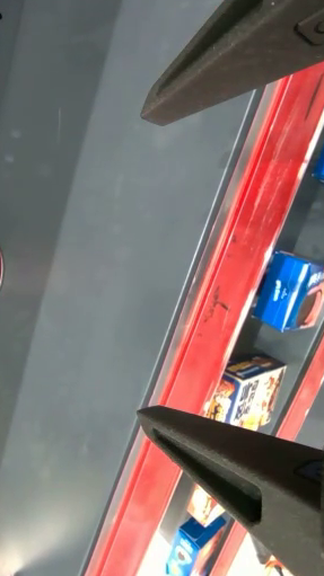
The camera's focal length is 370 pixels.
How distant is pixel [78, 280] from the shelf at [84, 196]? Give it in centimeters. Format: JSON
{"estimate_cm": 7.4}
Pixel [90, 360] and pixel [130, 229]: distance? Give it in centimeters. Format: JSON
{"estimate_cm": 11.8}
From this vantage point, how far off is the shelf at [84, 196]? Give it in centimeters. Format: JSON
{"estimate_cm": 32.9}
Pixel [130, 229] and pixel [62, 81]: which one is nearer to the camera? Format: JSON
{"estimate": "pixel [130, 229]"}
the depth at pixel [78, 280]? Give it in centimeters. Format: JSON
{"estimate_cm": 33.2}
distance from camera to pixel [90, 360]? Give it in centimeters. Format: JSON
{"estimate_cm": 31.9}
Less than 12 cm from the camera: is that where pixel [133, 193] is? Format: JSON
{"estimate": false}
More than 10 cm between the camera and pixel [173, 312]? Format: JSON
{"estimate": true}
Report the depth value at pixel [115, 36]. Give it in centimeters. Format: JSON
{"estimate_cm": 29.9}
